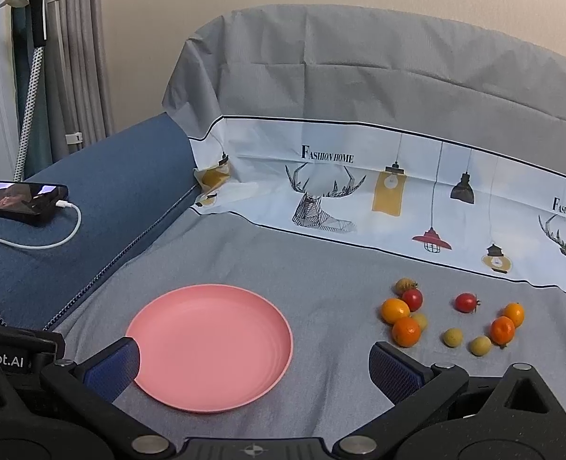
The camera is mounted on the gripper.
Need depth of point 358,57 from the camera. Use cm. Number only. 64.8
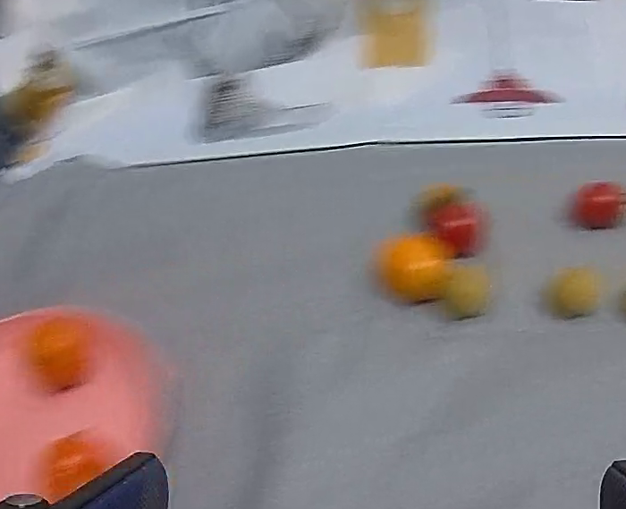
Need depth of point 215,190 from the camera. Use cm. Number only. 50.8
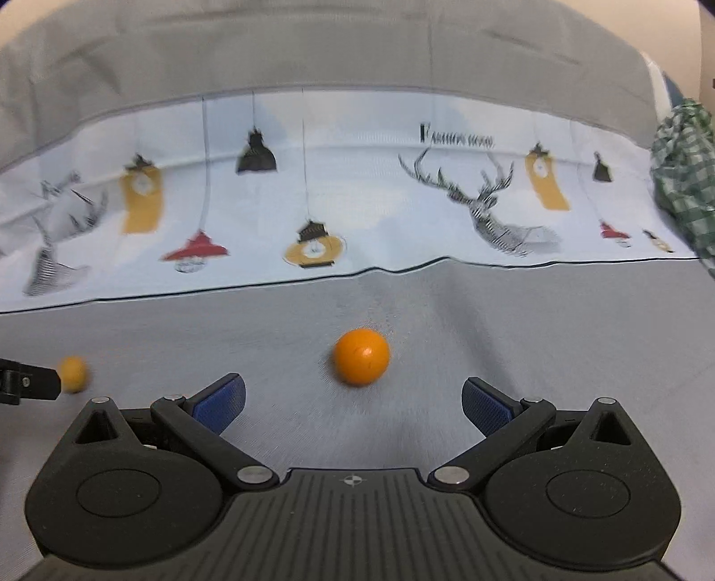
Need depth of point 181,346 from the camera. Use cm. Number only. 24.1
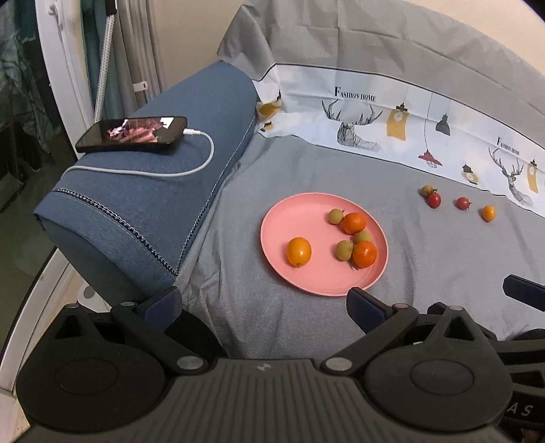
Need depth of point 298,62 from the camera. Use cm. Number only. 57.8
